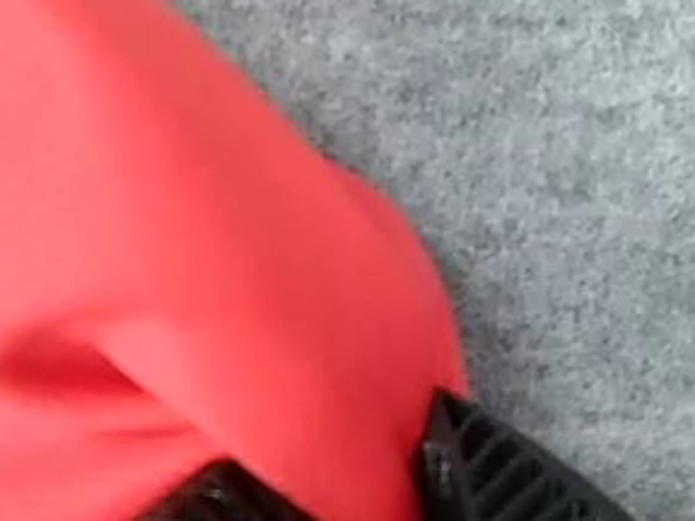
Prompt: Give me the depth of the point at (633, 211).
Response: 14.3 cm

Prompt: What is the Euclidean distance between the point at (546, 297) and the point at (681, 457)?
Response: 2.9 cm

Prompt: Please report the distance between the lens and the point at (681, 457).
Response: 14.5 cm

